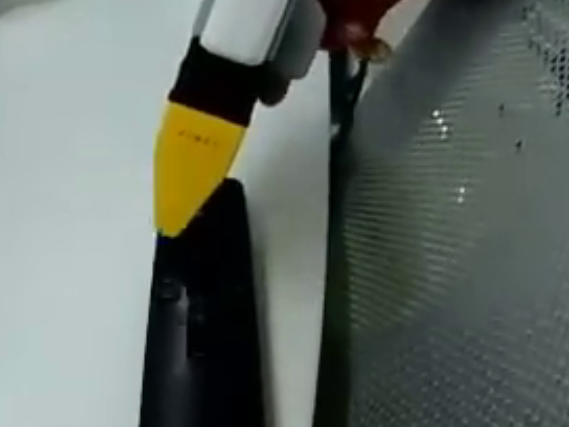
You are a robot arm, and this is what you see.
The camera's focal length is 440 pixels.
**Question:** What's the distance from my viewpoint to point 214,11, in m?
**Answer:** Point 214,11 sits about 0.117 m away.

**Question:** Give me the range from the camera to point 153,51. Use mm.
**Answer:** Estimated at 345 mm.

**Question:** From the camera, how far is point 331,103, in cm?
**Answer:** 29.8 cm or so.

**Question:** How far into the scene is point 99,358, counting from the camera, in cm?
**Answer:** It's about 14.0 cm away.

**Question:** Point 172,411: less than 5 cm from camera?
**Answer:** No

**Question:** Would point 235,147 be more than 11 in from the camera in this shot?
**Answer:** No

